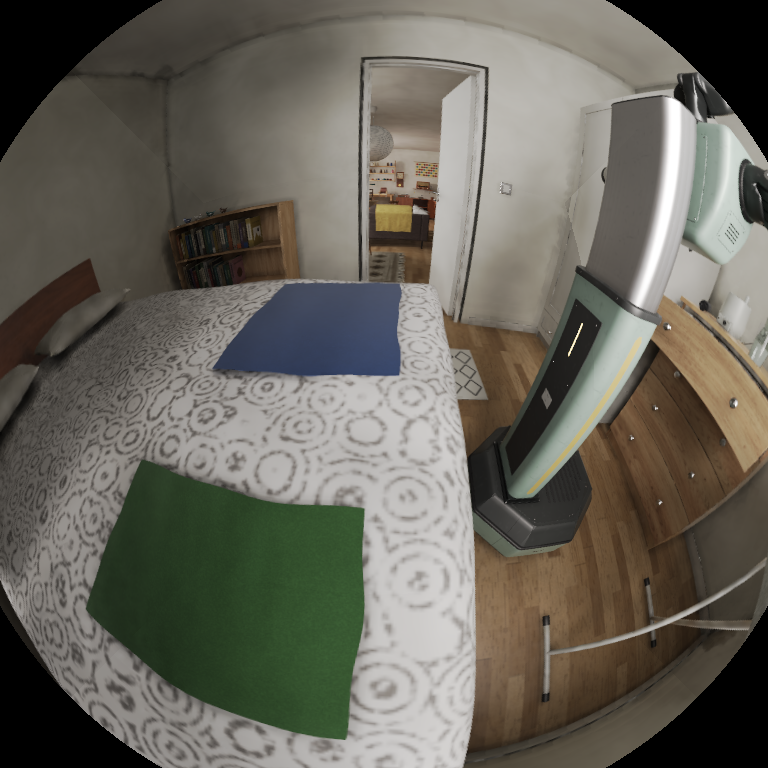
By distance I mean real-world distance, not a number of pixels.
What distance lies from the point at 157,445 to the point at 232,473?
0.652 feet

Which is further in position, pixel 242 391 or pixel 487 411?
pixel 487 411

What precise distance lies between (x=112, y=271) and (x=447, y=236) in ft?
8.881

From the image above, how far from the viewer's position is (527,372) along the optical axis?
1.667m

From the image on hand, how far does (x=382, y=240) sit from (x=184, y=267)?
3.817 metres

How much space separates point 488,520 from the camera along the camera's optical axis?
2.526ft

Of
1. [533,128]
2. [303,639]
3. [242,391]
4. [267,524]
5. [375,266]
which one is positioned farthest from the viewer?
[375,266]

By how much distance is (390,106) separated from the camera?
8.320 ft

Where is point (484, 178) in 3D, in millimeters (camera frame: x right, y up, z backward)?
(681, 1393, -1347)

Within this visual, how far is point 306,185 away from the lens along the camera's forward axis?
1.480m

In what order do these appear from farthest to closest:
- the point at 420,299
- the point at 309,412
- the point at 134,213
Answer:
1. the point at 134,213
2. the point at 420,299
3. the point at 309,412

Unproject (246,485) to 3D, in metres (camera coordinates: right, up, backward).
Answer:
(-0.197, -0.145, -0.329)

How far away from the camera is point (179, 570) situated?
209 mm

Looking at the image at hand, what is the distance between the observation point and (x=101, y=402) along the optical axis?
0.420 metres

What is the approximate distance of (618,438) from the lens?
43.20 inches

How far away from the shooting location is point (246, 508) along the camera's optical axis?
293mm

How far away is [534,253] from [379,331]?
5.801ft

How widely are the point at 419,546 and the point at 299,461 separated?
203 millimetres

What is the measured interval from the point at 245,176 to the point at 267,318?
1.720 m

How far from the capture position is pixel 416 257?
368.9cm

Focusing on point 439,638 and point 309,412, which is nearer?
point 439,638

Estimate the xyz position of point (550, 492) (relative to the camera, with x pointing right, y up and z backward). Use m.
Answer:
(0.581, -0.379, -0.755)
